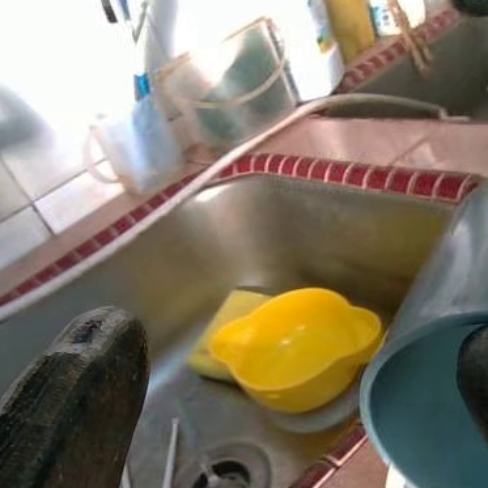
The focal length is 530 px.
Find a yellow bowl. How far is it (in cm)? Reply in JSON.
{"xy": [295, 346], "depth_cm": 44.5}
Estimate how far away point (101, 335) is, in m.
0.09
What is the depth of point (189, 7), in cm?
53.2
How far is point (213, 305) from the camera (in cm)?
52.9
